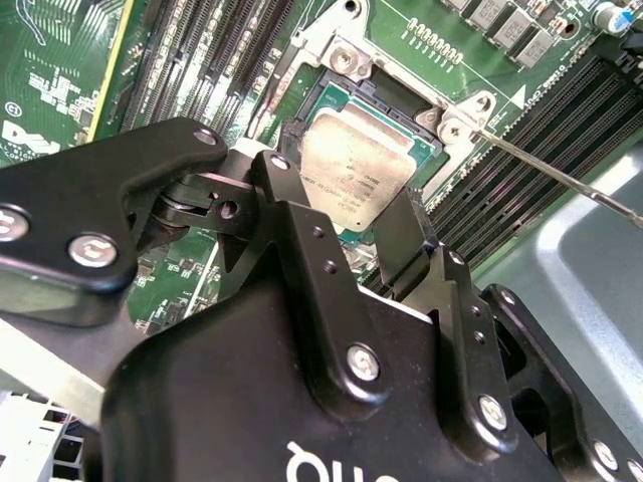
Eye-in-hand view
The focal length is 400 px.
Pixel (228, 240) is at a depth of 4.8 inches.
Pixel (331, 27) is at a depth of 4.8 inches.
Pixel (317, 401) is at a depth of 2.5 inches.
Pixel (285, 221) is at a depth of 3.6 inches.
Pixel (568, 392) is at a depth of 3.8 inches.
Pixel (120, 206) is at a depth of 2.9 inches.
